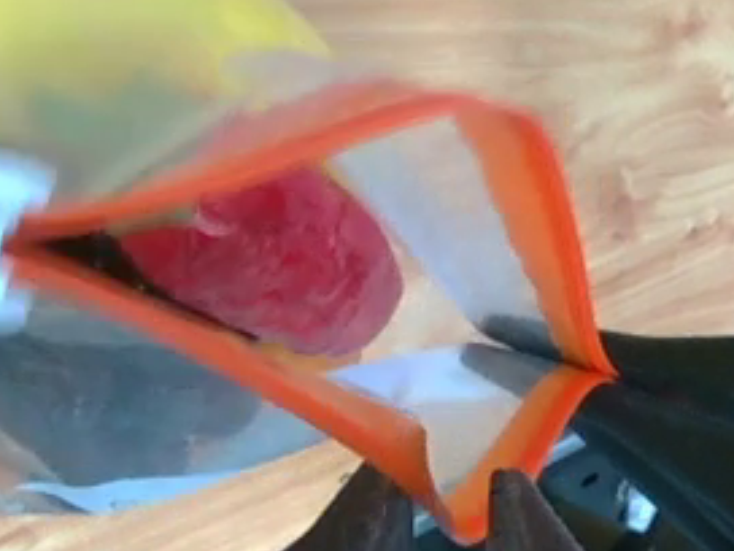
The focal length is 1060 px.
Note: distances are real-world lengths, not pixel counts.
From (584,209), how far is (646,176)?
5.8 centimetres

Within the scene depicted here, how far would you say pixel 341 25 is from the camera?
399 mm

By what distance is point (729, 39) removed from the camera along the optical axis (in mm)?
600

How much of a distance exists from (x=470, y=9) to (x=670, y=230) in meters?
0.216

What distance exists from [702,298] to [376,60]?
0.323 m

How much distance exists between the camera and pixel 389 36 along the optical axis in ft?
1.366

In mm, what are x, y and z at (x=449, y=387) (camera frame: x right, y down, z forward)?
(17, 23, 213)

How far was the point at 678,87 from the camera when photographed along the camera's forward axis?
1.876 feet

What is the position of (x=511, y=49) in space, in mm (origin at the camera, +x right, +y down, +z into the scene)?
(64, -99, 468)

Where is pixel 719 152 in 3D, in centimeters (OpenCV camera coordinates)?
(21.0, -7.3, 62.0)

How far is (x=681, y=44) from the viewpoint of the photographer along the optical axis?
1.855 feet

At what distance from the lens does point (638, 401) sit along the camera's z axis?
7.85 inches

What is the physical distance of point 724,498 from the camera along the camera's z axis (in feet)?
0.606

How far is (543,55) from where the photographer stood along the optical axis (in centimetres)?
48.6

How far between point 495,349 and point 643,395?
35mm

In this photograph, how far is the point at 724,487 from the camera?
0.185 metres
